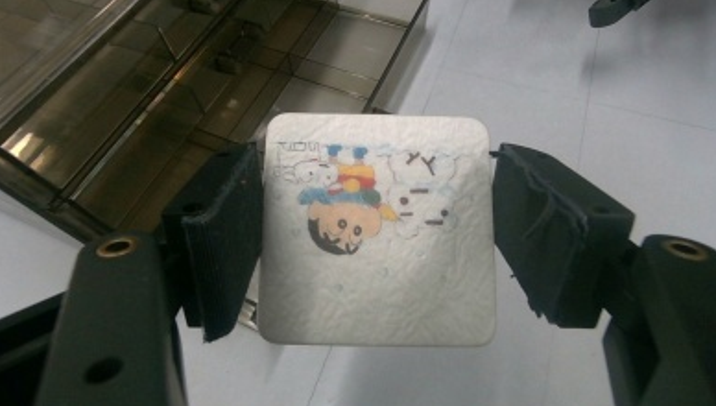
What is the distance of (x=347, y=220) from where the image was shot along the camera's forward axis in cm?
8.5

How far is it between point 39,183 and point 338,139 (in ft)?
0.363

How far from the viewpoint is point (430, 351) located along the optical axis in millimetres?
179

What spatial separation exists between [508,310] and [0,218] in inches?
10.97

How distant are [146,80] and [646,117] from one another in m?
0.271

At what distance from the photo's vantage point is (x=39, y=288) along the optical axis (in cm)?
20.0

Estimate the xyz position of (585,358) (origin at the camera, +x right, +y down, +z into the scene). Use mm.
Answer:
(100, 69, 175)

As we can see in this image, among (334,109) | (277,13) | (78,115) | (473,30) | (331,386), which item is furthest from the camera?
(473,30)

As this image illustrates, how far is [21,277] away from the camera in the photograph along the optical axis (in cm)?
20.4

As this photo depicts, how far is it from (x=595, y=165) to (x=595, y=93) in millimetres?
57

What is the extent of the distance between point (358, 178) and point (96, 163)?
117mm

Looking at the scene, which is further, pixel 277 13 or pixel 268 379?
pixel 277 13

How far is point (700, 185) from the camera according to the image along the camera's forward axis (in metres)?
0.217

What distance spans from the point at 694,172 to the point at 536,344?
0.454 feet

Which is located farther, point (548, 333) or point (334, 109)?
point (334, 109)

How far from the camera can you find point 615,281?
0.220 ft

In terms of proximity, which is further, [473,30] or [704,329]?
[473,30]

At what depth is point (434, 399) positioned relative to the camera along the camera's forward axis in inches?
6.64

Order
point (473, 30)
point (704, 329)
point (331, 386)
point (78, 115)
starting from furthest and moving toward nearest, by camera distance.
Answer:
point (473, 30)
point (331, 386)
point (78, 115)
point (704, 329)

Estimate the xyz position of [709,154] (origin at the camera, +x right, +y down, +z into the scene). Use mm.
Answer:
(197, -27, 227)

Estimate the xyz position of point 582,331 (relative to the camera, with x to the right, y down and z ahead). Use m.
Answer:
(0.101, 0.058, 0.181)

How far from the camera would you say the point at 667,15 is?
288mm

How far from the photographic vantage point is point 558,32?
283mm
